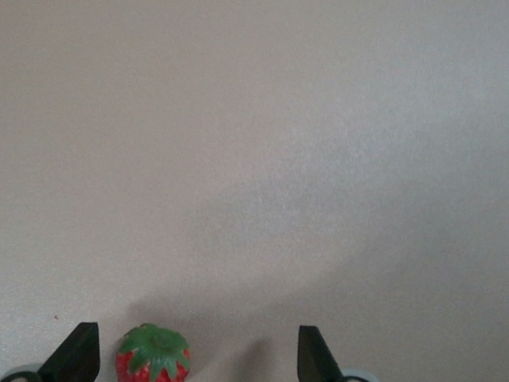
In the left-right direction, how far is the red strawberry from the fingers? Answer in a sentence.
=> It's 0.7 inches left.
